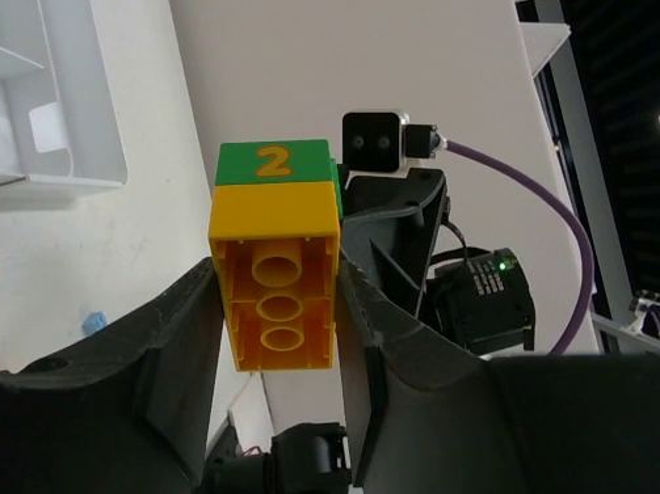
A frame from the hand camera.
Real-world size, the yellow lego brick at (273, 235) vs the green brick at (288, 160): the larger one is the yellow lego brick.
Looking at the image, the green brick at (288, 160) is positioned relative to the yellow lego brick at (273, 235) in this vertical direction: up.
